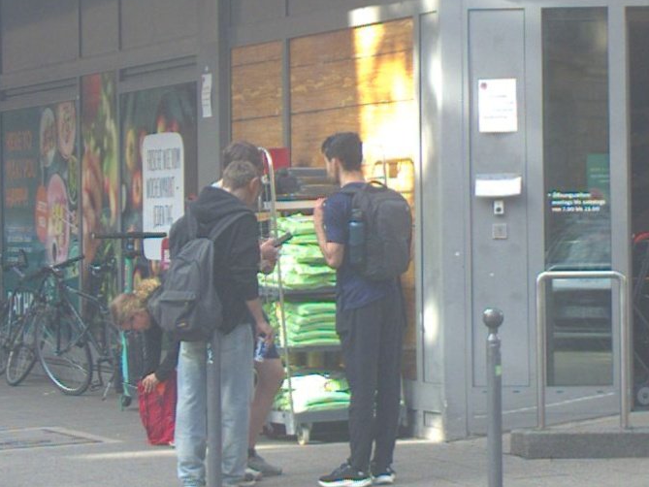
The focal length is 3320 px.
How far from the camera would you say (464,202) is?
63.3 feet

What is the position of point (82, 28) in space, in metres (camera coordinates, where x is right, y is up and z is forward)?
(-2.02, 1.79, 27.80)

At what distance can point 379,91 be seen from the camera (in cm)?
2071

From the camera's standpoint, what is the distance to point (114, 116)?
26742 millimetres

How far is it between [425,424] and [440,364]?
2723mm

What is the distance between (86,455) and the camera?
64.3 feet

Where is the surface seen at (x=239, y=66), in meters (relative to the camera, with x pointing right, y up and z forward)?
(-0.60, 1.23, 23.21)

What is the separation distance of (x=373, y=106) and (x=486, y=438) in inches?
106

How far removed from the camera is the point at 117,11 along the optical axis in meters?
26.6

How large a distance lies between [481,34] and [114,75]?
26.3ft

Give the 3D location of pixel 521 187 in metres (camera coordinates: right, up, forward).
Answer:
(1.12, 0.32, 19.06)

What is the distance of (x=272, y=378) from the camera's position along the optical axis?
1699 cm

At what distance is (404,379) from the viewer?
1693 centimetres

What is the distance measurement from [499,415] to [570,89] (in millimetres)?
1895

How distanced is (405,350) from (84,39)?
1133 centimetres

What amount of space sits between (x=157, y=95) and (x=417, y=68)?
5.98 metres

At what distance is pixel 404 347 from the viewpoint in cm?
1693

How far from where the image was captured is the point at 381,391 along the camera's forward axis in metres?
16.9
